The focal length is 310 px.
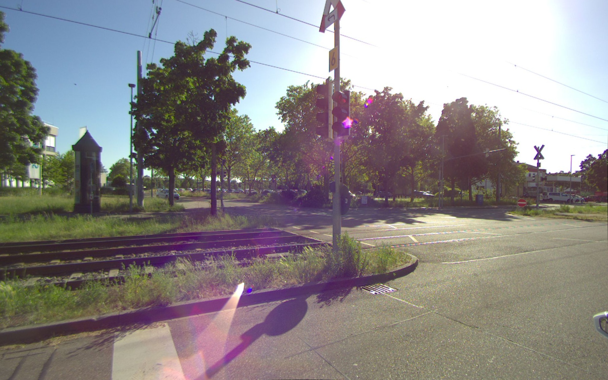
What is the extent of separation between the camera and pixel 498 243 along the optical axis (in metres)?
9.23

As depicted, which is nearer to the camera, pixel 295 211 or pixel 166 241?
pixel 166 241

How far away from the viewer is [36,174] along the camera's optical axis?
33827 mm

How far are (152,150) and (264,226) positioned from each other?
18.0 metres

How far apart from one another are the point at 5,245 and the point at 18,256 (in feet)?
5.32

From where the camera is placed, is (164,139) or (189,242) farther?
(164,139)

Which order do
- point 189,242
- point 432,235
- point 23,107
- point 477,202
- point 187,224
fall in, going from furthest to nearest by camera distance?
point 477,202 → point 23,107 → point 187,224 → point 432,235 → point 189,242

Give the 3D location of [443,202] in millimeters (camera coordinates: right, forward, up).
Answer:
(17762, 40317, -1310)

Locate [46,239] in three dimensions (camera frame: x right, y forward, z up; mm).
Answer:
(-7740, 9273, -1356)

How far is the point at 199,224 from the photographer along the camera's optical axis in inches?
480

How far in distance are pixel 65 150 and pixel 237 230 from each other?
172 feet

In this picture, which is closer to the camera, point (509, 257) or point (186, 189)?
point (509, 257)

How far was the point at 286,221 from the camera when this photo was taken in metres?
15.2

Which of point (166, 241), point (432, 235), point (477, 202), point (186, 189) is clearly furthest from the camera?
point (186, 189)

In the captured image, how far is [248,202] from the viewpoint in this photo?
36.0 m

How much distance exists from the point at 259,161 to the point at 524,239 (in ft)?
220

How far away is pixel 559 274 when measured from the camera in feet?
19.4

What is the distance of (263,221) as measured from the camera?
537 inches

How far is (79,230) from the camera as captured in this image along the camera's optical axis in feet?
33.7

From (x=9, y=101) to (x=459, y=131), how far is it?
43.4 metres

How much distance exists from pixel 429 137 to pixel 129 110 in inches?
1417

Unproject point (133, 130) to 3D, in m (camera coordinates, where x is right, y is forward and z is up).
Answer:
(-13.85, 24.96, 4.74)

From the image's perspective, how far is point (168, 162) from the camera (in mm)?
24441
